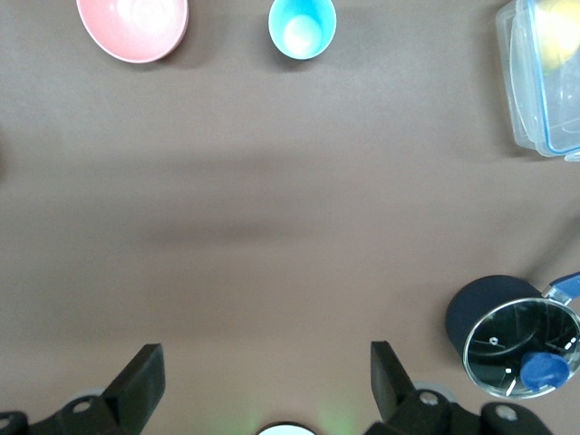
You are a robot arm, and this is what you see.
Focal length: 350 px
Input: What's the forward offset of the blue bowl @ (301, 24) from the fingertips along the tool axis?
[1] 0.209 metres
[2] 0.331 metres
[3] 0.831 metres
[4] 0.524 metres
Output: 2
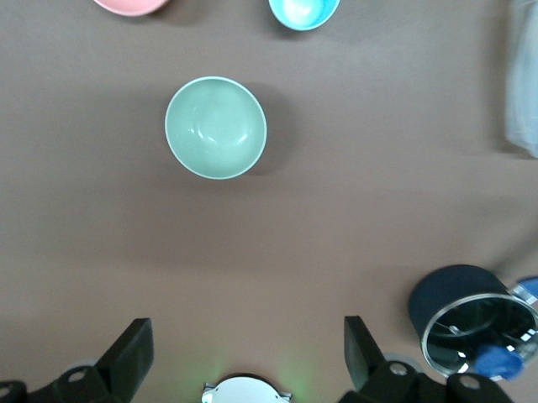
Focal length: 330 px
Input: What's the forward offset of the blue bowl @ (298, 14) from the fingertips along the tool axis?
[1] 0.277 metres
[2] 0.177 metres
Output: 1
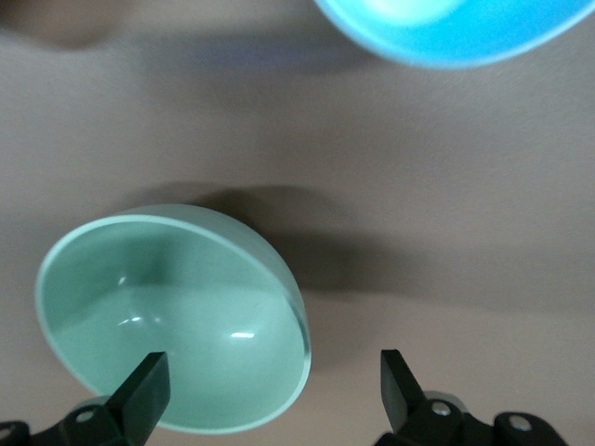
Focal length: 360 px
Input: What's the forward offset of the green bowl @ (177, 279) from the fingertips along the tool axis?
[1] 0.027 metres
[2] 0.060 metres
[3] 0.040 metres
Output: 2
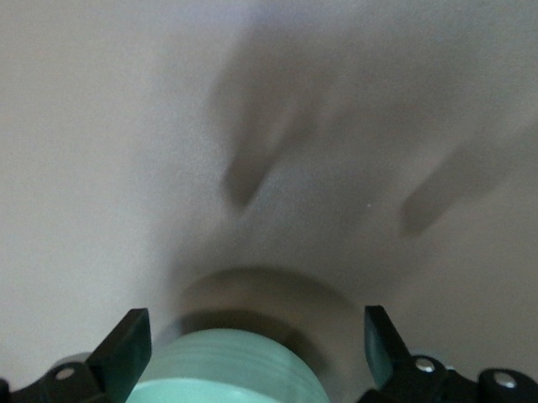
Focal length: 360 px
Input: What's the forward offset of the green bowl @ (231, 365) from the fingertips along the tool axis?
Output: 0.012 metres.
